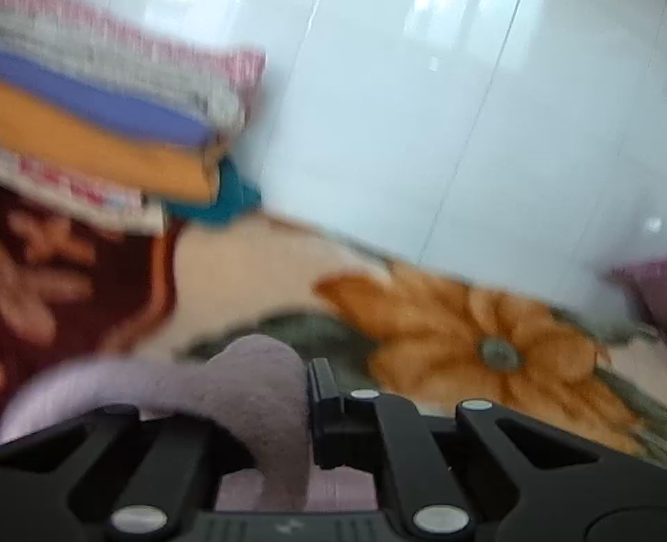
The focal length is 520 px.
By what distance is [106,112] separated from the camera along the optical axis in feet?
1.750

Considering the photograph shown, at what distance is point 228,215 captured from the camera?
24.98 inches

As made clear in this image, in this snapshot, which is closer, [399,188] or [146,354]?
[146,354]

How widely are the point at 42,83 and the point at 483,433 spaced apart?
610mm

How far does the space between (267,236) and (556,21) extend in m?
0.639

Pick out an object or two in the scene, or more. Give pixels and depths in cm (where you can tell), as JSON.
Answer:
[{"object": "white tiled wall", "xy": [422, 61], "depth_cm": 79.3}, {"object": "cardigan", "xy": [262, 395]}]

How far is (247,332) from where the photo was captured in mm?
496

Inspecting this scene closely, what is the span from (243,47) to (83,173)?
13.93 inches

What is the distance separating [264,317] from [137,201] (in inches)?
8.02

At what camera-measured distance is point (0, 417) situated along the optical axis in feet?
0.806

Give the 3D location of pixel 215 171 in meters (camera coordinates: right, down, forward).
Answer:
(-0.160, -0.135, 0.681)

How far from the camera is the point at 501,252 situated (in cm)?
95.0

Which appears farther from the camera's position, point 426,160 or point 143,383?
point 426,160

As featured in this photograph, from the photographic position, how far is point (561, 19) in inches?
30.84

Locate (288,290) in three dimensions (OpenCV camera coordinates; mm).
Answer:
(-52, 22, 598)

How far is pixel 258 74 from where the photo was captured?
637 mm

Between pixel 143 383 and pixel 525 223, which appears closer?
pixel 143 383

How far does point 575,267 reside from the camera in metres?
0.986
